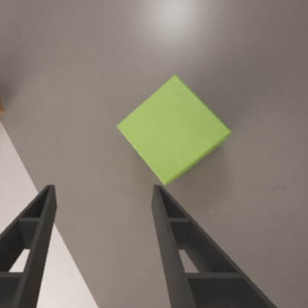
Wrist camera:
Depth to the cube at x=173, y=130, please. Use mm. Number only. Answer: 156
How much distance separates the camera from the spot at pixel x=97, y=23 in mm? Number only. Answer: 218
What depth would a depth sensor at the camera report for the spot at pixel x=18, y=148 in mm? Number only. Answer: 220
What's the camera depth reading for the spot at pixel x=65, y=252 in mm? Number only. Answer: 208
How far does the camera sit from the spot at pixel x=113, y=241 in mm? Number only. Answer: 203
